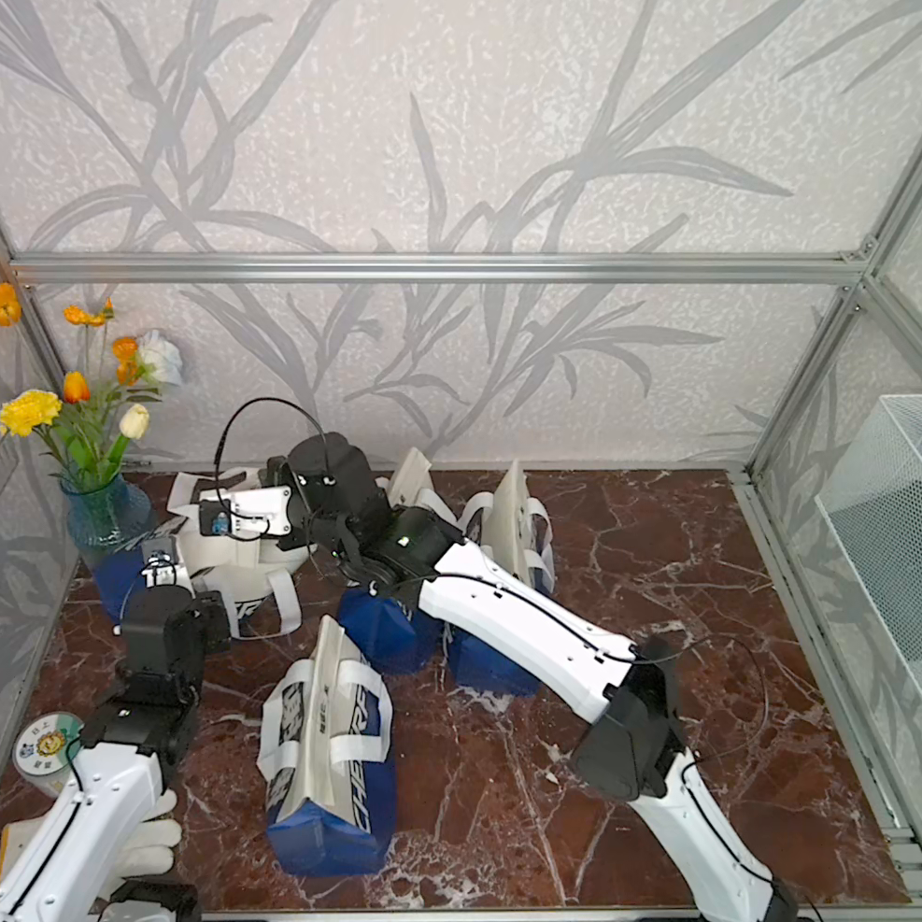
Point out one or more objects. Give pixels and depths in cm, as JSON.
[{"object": "artificial flower bouquet", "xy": [86, 429], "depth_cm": 93.2}]
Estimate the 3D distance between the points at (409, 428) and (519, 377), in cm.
21.0
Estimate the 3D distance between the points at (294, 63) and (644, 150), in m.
0.439
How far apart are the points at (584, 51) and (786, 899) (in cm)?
92.5
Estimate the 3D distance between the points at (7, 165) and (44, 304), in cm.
19.3
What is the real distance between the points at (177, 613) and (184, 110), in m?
0.621
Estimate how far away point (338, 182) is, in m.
0.894
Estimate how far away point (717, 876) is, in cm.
61.8
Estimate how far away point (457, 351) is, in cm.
109.4
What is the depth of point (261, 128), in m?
0.847
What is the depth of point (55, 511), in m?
1.116
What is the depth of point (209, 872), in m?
0.812
